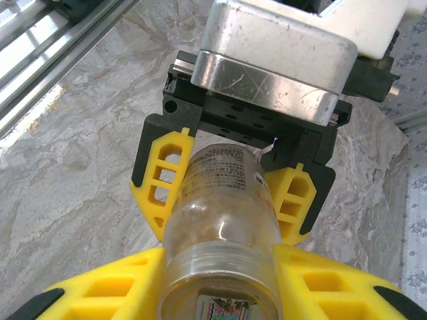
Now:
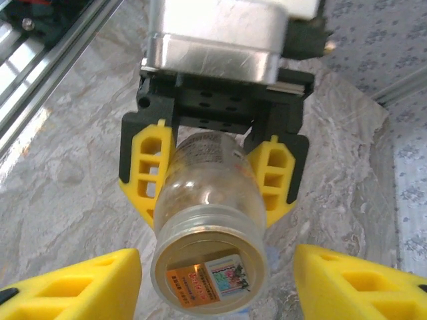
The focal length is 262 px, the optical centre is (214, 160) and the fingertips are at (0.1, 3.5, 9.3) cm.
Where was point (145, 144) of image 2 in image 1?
[164, 149]
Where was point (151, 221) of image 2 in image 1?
[158, 230]
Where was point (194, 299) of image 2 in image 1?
out of view
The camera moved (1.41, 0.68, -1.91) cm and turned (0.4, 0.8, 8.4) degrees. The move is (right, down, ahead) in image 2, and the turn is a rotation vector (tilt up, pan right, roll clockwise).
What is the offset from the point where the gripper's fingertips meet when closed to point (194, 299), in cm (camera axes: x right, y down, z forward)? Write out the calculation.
In image 1: out of view, so can't triangulate
Estimated depth ≈ 9.2 cm
Right of the camera = (x - centre x) × depth / focal length = (194 - 214) × 9.2 / 262 = -0.7 cm
Down from the camera = (y - centre y) × depth / focal length = (299 - 160) × 9.2 / 262 = 4.9 cm
From the fingertips = (right, down, depth) - fingertips = (-0.7, 4.9, 9.2) - (0.1, 3.5, 9.3) = (-0.8, 1.4, -0.1) cm
Is that point where the fingertips would close? maybe
